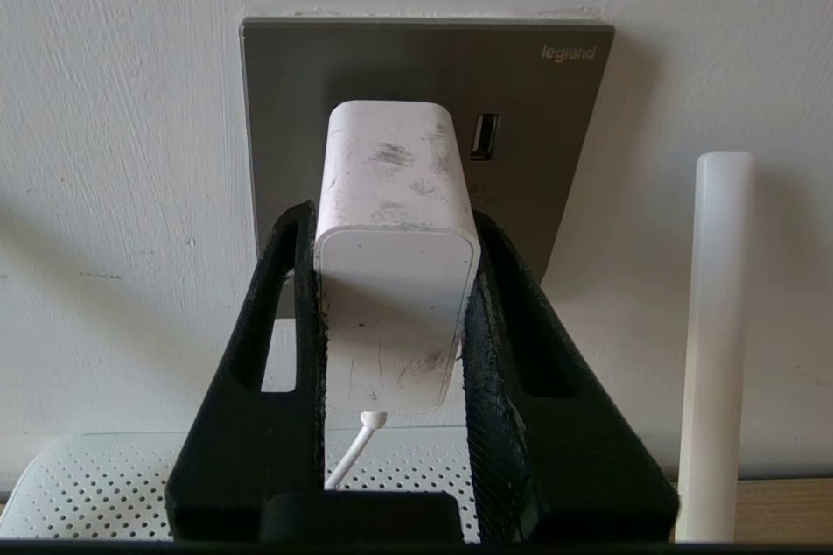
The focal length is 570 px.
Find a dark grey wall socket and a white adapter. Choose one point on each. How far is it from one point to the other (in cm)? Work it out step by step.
Dark grey wall socket: pixel (538, 99), depth ≈ 14.3 cm
White adapter: pixel (393, 186), depth ≈ 10.8 cm
Offset in the image plane ≈ 4.8 cm
Depth offset = 14.3 - 10.8 = 3.5 cm
Straight-line distance = sqrt(offset in the image plane^2 + depth offset^2) = sqrt(4.8^2 + 3.5^2) = 5.9 cm
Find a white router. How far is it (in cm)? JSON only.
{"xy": [81, 485], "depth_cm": 19.5}
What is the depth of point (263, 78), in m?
0.136
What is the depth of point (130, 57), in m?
0.140
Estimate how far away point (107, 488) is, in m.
0.193
